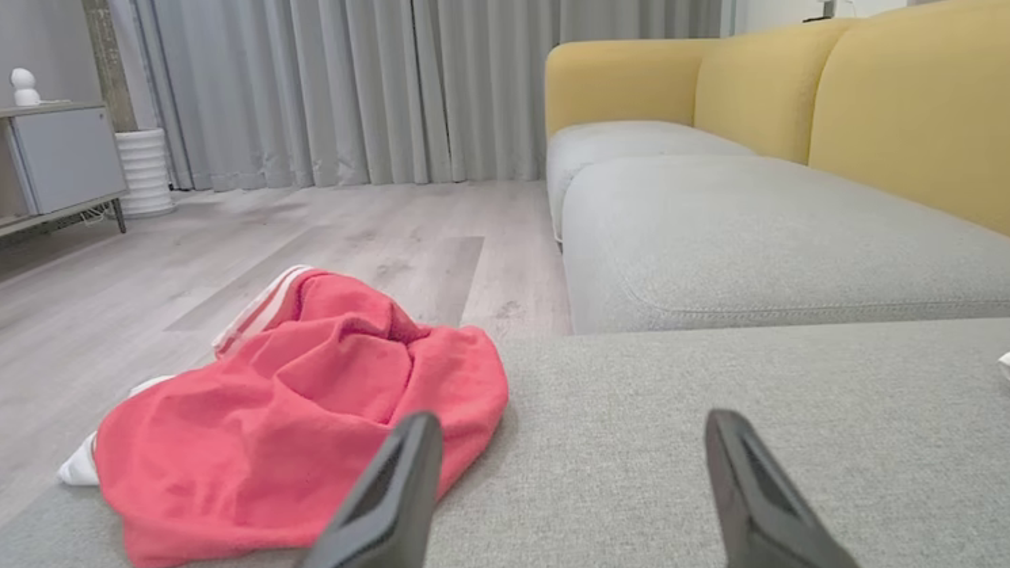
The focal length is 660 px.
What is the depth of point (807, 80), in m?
1.66
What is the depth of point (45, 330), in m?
1.66
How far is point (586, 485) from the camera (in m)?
0.30
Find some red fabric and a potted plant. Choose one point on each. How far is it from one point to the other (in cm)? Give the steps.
Red fabric: pixel (237, 448), depth ≈ 31.0 cm
Potted plant: pixel (147, 201), depth ≈ 291.5 cm
Offset across the image ≈ 193.7 cm
Depth offset = 291.5 - 31.0 = 260.5 cm
Total distance = sqrt(offset across the image^2 + depth offset^2) = sqrt(193.7^2 + 260.5^2) = 324.6 cm
